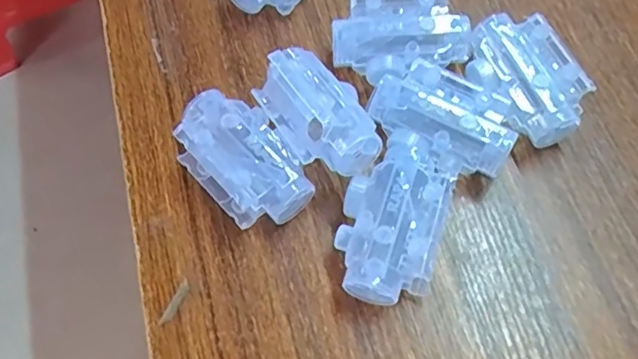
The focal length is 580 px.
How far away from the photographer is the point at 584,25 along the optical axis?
1.067 ft

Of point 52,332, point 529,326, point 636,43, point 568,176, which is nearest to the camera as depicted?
point 529,326

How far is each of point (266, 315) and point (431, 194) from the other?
0.297 feet

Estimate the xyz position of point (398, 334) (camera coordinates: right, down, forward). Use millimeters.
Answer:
(35, 68, 254)

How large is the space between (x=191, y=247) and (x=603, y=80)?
229 millimetres

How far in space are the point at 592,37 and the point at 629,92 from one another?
3.9cm

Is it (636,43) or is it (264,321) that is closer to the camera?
(264,321)

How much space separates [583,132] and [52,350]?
3.075 feet

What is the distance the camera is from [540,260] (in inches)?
10.55

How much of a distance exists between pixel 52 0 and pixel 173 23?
0.829 metres

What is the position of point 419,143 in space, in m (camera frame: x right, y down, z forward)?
(0.047, -0.017, 0.272)

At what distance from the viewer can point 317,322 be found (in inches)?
10.05

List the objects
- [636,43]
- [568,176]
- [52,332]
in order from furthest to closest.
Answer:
[52,332]
[636,43]
[568,176]

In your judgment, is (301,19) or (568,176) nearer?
(568,176)

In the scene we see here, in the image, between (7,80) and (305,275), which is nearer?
(305,275)

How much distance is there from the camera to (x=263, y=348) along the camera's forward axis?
0.824 ft

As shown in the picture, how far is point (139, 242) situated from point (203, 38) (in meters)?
0.119

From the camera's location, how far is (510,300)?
0.260m

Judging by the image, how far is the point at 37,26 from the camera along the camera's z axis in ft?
3.433

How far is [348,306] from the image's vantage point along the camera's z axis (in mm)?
259

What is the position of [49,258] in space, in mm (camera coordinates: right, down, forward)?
(-459, 135, 989)

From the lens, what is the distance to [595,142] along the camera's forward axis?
293 millimetres

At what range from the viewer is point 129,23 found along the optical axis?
323 mm
